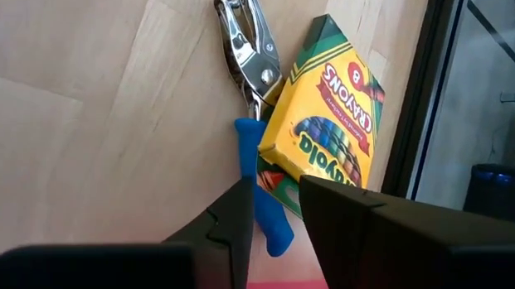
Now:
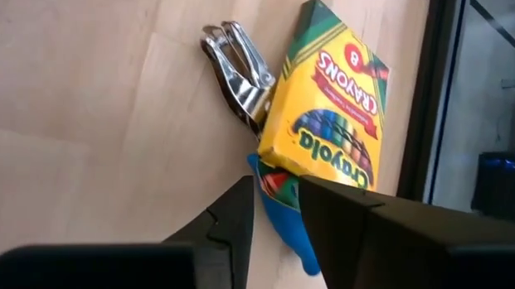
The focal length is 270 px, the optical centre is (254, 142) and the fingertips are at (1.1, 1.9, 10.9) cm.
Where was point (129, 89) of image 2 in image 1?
[123, 49]
